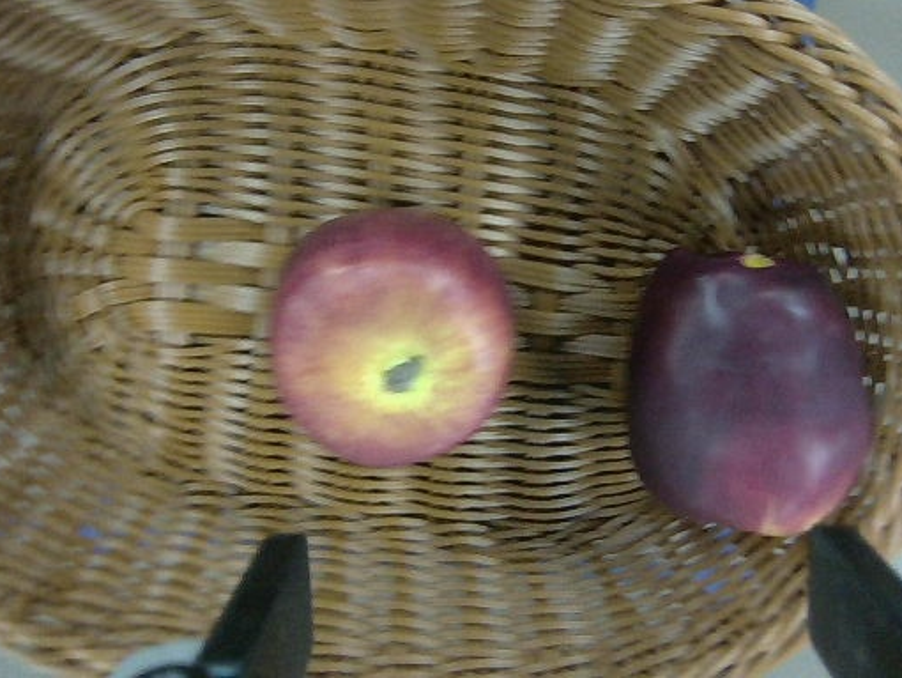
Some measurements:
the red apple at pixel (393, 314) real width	6.6 centimetres.
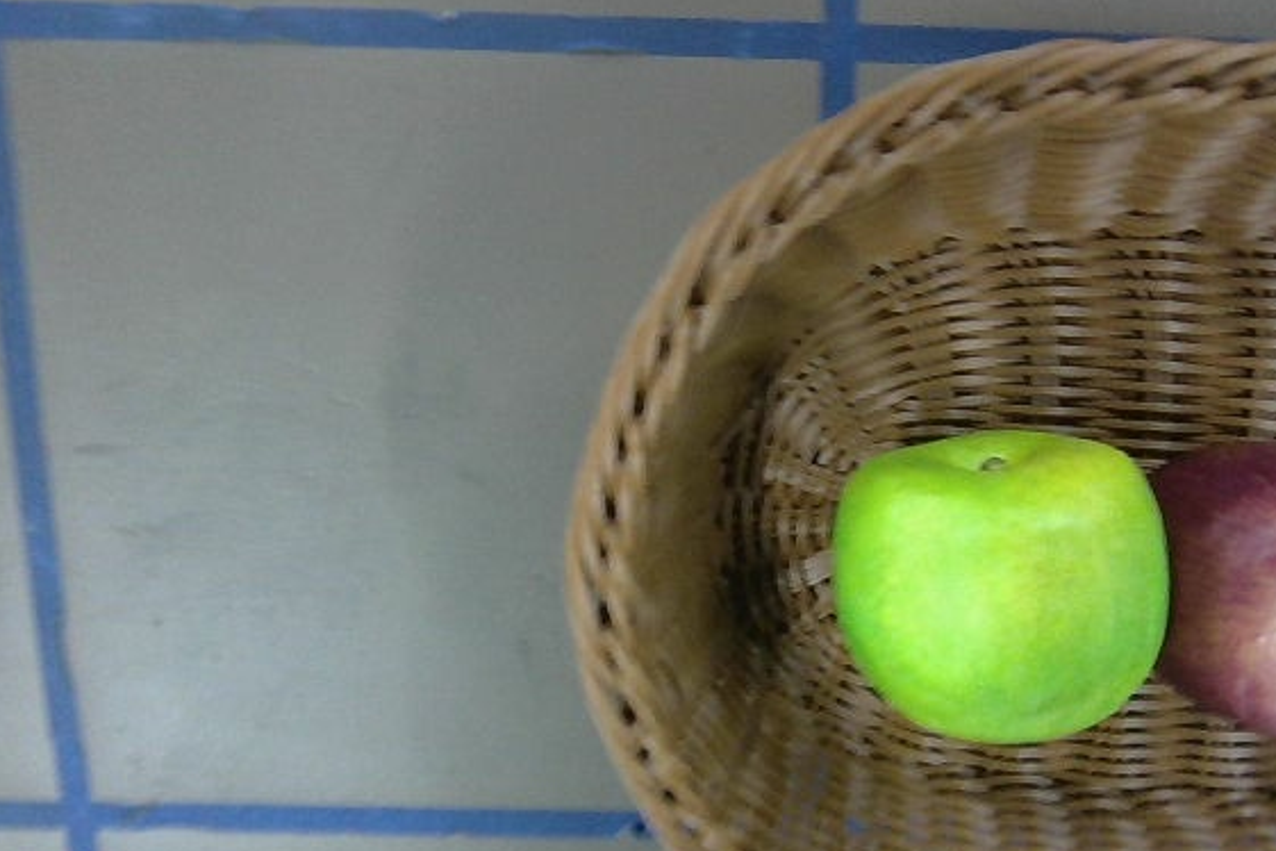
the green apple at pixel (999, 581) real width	7.7 centimetres.
